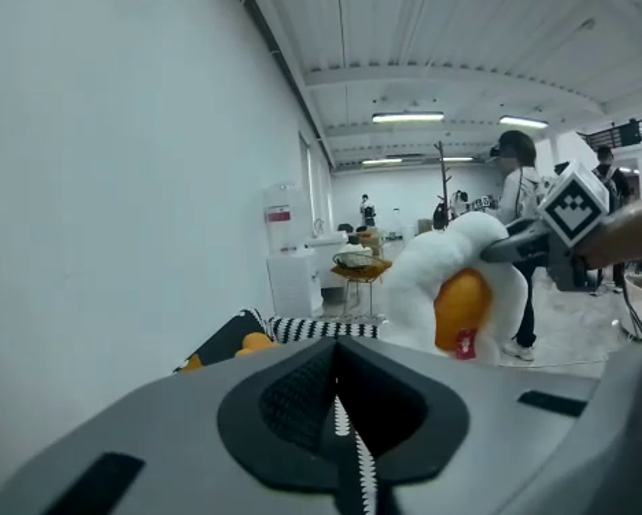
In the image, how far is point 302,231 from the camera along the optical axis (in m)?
1.419

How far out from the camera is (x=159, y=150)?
1.762ft

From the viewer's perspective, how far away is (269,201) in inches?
52.03

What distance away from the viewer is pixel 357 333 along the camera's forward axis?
971 mm

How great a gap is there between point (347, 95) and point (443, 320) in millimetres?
3445

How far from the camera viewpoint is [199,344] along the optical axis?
69.5 centimetres

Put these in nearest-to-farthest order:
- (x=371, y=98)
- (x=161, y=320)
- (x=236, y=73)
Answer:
(x=161, y=320) < (x=236, y=73) < (x=371, y=98)

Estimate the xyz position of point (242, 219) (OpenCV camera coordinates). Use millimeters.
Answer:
(-433, -206, 1088)

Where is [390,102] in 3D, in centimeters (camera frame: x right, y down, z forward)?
(113.7, -258.9, 280.4)

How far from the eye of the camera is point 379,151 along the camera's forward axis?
15.398 feet

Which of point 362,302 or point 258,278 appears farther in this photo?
point 362,302

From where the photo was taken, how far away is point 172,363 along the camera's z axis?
0.556 m

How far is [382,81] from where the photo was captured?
1933mm

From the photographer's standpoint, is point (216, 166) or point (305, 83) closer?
point (216, 166)

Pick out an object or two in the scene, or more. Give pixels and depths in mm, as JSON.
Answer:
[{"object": "held pillow", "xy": [446, 286], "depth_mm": 282}]

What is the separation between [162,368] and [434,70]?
349.1 centimetres

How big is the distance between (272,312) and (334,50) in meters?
2.625

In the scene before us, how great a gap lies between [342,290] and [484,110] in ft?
14.379
